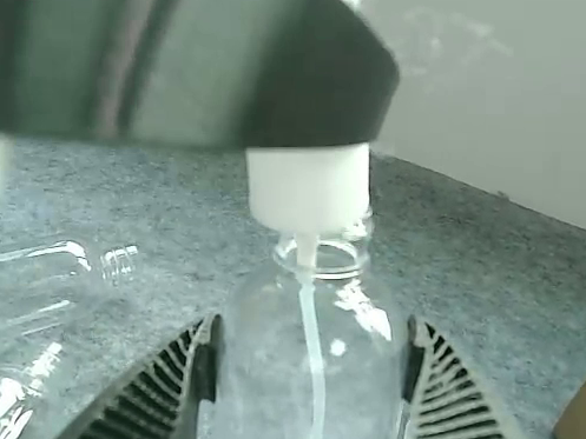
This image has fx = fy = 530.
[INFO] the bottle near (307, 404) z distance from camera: 11 cm
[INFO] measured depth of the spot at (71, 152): 37 cm
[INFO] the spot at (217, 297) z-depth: 28 cm
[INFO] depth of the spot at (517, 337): 30 cm
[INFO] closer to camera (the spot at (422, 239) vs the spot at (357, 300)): the spot at (357, 300)
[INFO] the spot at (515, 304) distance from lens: 33 cm
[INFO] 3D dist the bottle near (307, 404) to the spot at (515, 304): 26 cm
